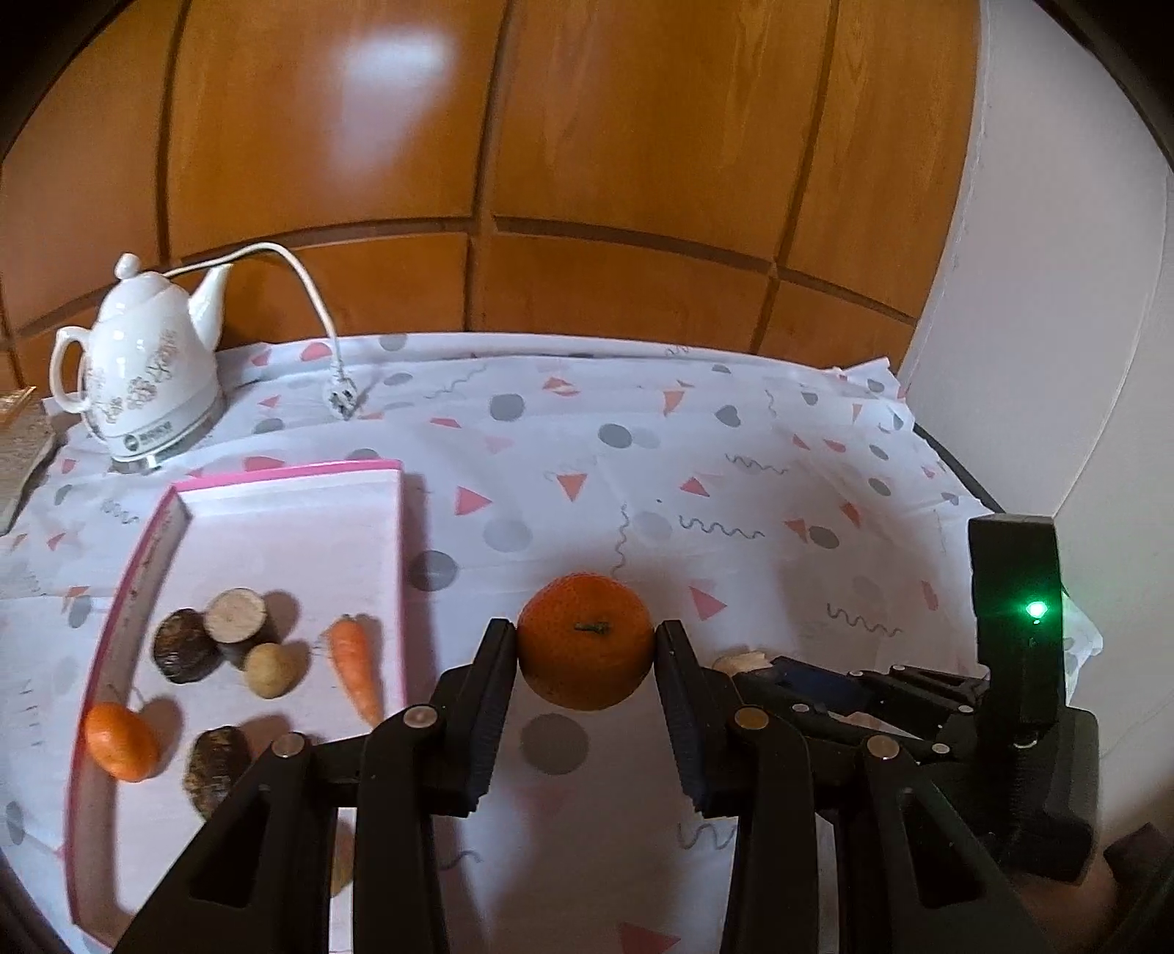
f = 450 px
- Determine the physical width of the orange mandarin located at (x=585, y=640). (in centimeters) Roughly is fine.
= 4
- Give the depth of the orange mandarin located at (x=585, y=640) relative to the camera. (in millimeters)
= 107
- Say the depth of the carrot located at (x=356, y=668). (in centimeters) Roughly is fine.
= 18
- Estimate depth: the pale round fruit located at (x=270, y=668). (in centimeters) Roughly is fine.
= 16
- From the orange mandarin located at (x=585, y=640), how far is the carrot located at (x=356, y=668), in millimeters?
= 132
